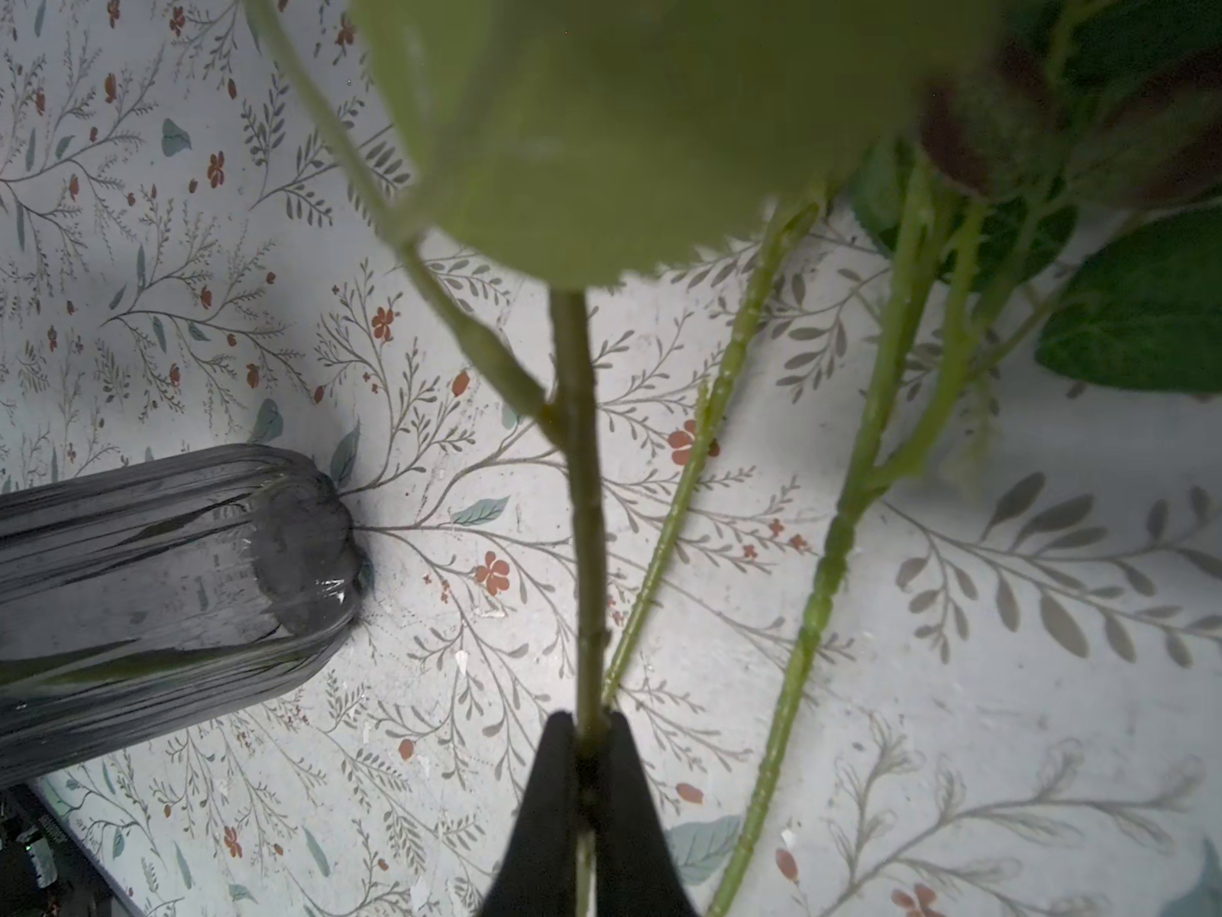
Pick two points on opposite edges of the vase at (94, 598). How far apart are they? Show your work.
True size: about 8.7 cm
Edges: (58, 484), (139, 742)
Size in the image = sqrt((139 - 58)^2 + (742 - 484)^2) = 270 px
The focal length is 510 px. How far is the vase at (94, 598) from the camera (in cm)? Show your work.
Distance = focal length * true size / size in the image = 510 * 8.7 / 270 = 16.4 cm
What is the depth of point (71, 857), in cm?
41.8
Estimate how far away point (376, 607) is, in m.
0.227
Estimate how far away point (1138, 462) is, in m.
0.109
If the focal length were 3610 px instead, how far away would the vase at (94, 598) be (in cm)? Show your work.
Distance = focal length * true size / size in the image = 3610 * 8.7 / 270 = 116.3 cm
